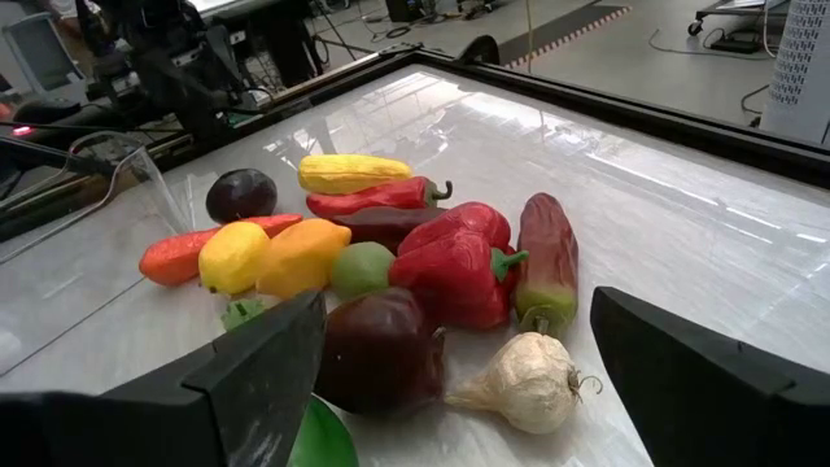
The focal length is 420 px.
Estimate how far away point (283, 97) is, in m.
0.72
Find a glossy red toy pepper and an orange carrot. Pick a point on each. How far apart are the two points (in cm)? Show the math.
Glossy red toy pepper: at (474, 218), depth ≈ 23.8 cm
Orange carrot: at (169, 265), depth ≈ 36.3 cm
Gap across the image ≈ 25.2 cm
Depth gap = 36.3 − 23.8 = 12.5 cm
Distance = √(gap across the image² + depth gap²) = √(25.2² + 12.5²) = 28.1 cm
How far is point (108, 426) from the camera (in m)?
0.04
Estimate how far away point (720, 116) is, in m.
2.06
